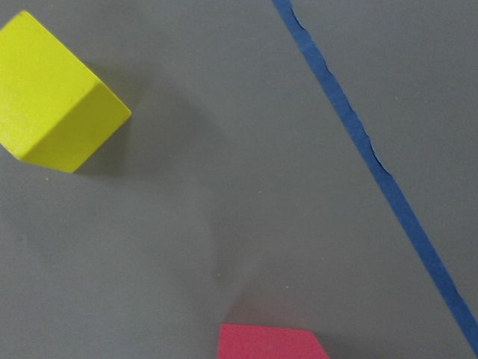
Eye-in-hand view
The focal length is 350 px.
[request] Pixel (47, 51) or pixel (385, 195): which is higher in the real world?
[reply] Pixel (47, 51).
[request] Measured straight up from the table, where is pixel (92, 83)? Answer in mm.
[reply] 52 millimetres.
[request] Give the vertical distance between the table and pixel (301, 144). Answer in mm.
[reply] 0 millimetres.
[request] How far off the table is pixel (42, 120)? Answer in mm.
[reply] 52 millimetres.
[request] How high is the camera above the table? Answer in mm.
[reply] 200 millimetres.
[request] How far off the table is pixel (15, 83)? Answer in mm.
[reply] 52 millimetres.
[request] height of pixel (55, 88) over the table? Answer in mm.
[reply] 52 millimetres.
